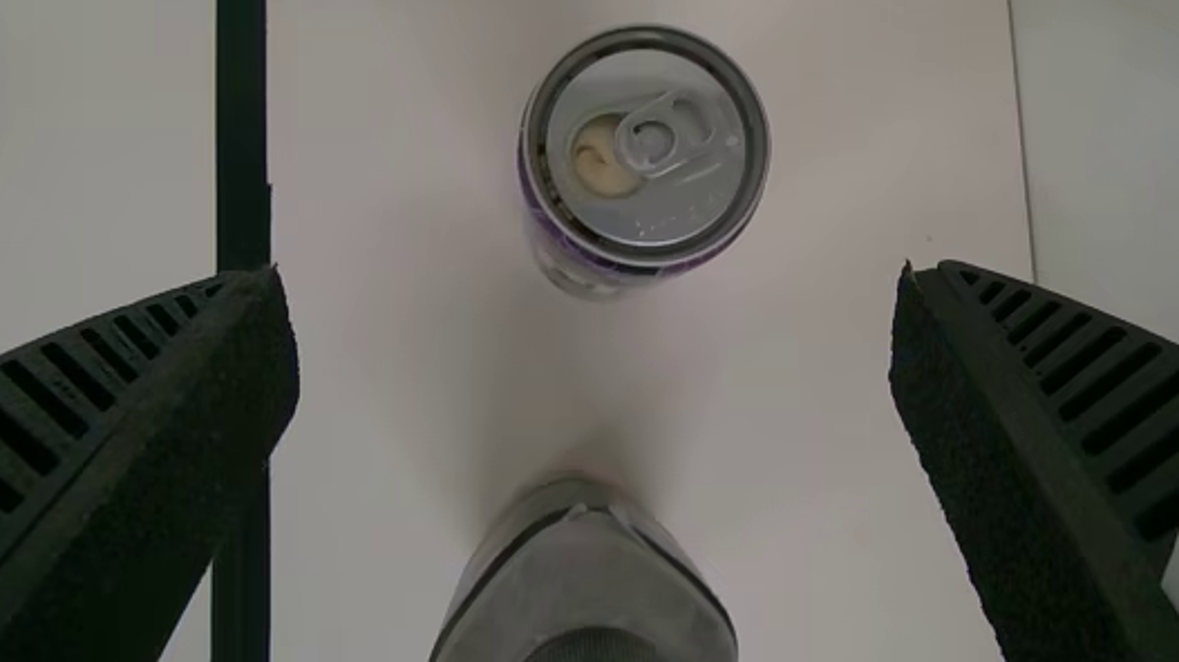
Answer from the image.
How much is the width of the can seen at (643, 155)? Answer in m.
Roughly 0.056m.
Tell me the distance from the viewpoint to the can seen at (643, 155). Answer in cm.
19.2cm, roughly.
